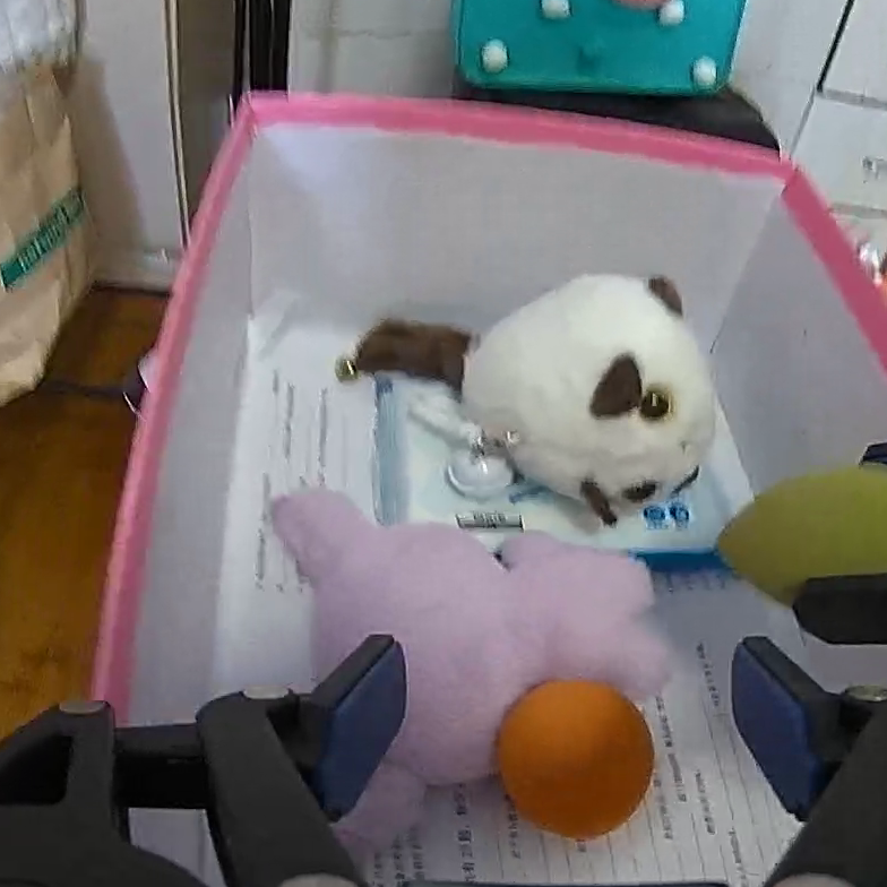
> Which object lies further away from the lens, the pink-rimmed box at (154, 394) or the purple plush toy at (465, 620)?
I'd go with the purple plush toy.
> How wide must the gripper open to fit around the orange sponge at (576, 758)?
It measures about 3.9 cm.
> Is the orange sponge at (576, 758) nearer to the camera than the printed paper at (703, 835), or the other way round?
The orange sponge is the nearer one.
